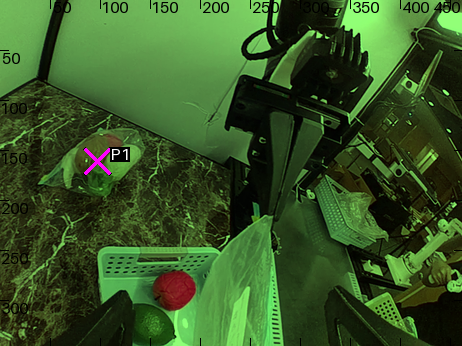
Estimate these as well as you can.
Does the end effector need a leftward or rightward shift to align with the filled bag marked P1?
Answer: left
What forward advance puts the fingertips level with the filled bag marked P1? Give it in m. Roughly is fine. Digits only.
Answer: 0.30
